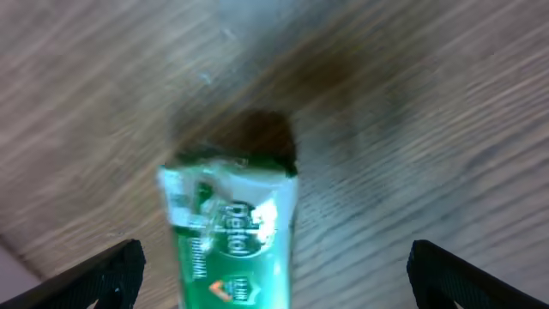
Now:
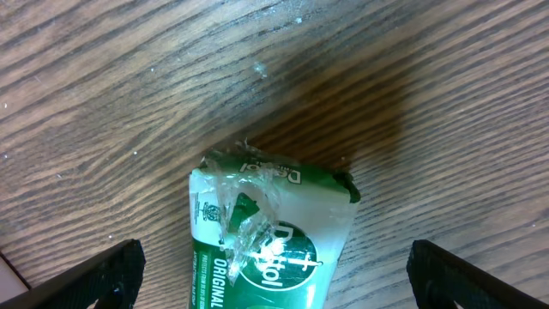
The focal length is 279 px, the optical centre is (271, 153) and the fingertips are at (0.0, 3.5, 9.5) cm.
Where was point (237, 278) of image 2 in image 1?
[212, 251]
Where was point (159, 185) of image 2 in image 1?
[142, 185]
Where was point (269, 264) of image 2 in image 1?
[233, 236]
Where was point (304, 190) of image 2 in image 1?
[249, 172]
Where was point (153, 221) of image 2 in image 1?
[143, 216]
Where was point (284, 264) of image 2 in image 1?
[246, 235]
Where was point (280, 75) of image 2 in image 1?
[221, 80]
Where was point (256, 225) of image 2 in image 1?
[214, 206]
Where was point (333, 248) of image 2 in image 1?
[283, 217]
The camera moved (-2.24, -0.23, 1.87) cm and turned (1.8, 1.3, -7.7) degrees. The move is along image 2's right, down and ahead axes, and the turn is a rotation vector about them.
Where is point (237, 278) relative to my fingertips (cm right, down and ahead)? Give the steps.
Same point in image 1: (212, 251)
Lens distortion: small
Without the rotation = (212, 251) rotated by (-1.8, -1.3, 7.7) degrees = (191, 252)
Parallax in x = 191 - 237 = -46 px
Pixels from centre = 191 - 271 = -80 px
Depth = (focal length * move right - pixels from centre * move ahead) / parallax = (279 * (-2.24) - (-80) * 1.87) / (-46) = (-624.96 - (-149.6)) / (-46) = -475.36 / (-46) = 10.3 cm
Right of the camera = (x - centre x) * depth / focal length = (237 - 271) * 10.3 / 279 = -1.3 cm
Down from the camera = (y - centre y) * depth / focal length = (278 - 153) * 10.3 / 279 = 4.6 cm
From the fingertips = (right, down, depth) - fingertips = (-1.3, 4.6, 10.3) - (0.0, 3.5, 9.5) = (-1.3, 1.1, 0.8) cm
Between the fingers? maybe
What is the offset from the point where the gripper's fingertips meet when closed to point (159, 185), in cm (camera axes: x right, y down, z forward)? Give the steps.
Same point in image 1: (142, 185)
Lens distortion: small
Without the rotation = (142, 185) rotated by (-1.8, -1.3, 7.7) degrees = (130, 176)
Parallax in x = 130 - 159 = -29 px
Pixels from centre = 130 - 271 = -141 px
Depth = (focal length * move right - pixels from centre * move ahead) / parallax = (279 * (-2.24) - (-141) * 1.87) / (-29) = (-624.96 - (-263.67)) / (-29) = -361.29 / (-29) = 12.5 cm
Right of the camera = (x - centre x) * depth / focal length = (159 - 271) * 12.5 / 279 = -5.0 cm
Down from the camera = (y - centre y) * depth / focal length = (185 - 153) * 12.5 / 279 = 1.4 cm
From the fingertips = (right, down, depth) - fingertips = (-5.0, 1.4, 12.5) - (0.0, 3.5, 9.5) = (-5.0, -2.1, 3.0) cm
Between the fingers? no
